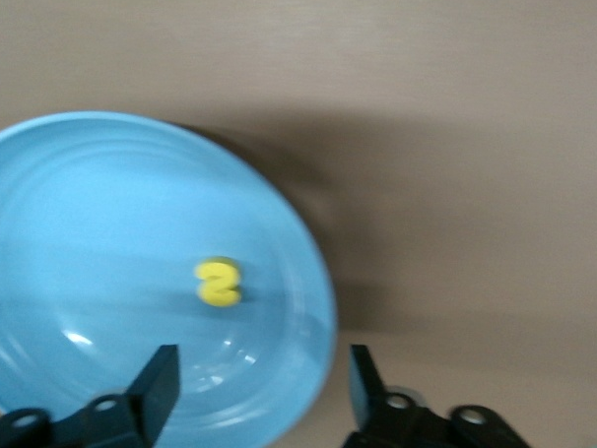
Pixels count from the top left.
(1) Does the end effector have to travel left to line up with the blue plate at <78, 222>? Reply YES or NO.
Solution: YES
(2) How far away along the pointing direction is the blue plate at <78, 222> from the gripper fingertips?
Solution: ~23 millimeters
